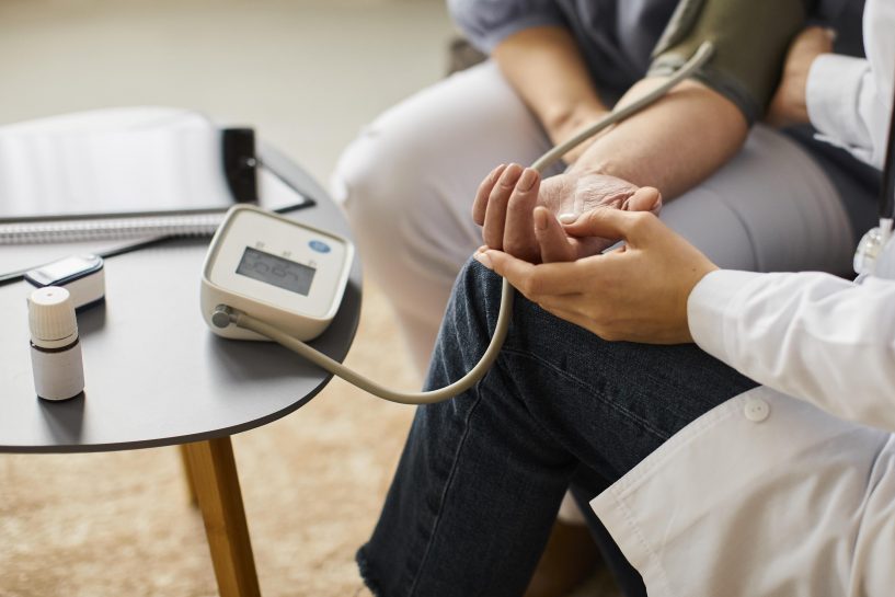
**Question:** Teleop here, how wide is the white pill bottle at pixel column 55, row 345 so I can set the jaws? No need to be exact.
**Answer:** 33 mm

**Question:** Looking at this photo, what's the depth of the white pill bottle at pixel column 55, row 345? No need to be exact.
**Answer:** 1103 mm

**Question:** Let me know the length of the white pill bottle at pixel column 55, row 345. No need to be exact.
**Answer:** 77 mm

